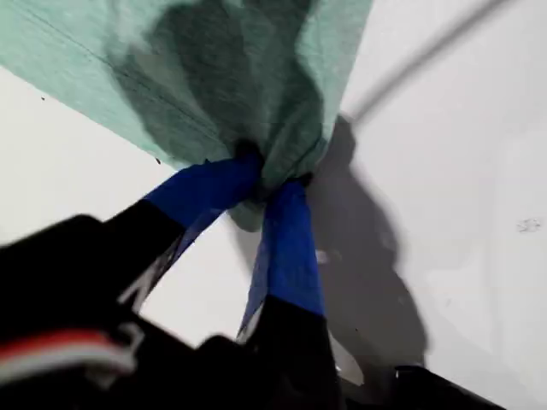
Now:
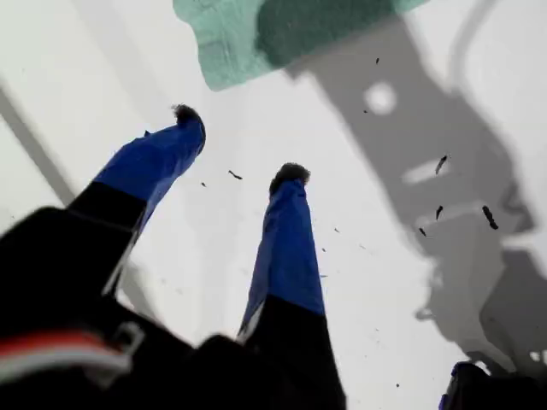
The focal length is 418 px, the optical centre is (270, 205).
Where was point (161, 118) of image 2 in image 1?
out of view
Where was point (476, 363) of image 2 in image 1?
hidden
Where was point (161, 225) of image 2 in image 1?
out of view
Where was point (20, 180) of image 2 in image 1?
out of view
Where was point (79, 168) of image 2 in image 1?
out of view
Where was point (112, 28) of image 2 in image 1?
out of view
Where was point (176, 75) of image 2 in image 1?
out of view
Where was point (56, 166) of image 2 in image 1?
out of view
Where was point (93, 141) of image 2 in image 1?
out of view
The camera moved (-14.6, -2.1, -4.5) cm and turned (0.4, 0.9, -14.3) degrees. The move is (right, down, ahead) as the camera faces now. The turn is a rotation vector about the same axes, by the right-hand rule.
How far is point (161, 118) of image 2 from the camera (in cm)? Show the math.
Same point in image 1: out of view, so can't triangulate
Depth by eye ≈ 28.5 cm
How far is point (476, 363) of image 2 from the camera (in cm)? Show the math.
Same point in image 1: hidden, so can't triangulate
Depth by eye ≈ 29.0 cm
